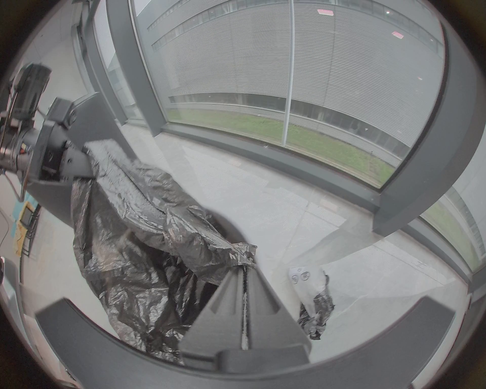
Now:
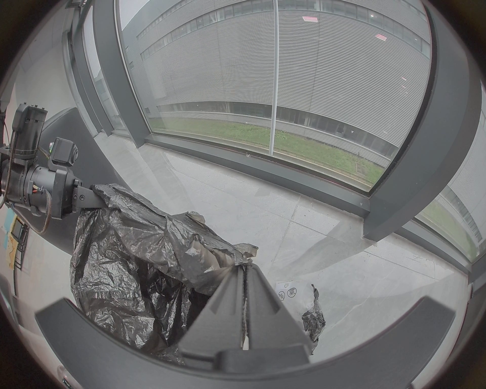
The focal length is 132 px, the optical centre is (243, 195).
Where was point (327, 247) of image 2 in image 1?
[338, 237]
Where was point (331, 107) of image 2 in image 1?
[347, 103]
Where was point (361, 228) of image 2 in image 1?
[371, 222]
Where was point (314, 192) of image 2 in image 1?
[327, 185]
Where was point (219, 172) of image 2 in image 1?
[236, 161]
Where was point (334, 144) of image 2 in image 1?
[349, 139]
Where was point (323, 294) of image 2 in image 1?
[332, 282]
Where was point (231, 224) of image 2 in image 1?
[247, 211]
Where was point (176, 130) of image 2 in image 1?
[192, 120]
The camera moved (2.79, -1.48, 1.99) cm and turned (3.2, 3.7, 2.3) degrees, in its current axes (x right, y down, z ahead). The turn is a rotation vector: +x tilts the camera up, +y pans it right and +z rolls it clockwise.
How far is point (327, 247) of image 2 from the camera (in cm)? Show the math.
In image 1: (338, 237)
Lens distortion: too large to triangulate
Estimated depth ≈ 34.0 cm
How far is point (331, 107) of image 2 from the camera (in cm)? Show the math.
In image 1: (347, 103)
Lens distortion: too large to triangulate
Estimated depth ≈ 28.6 cm
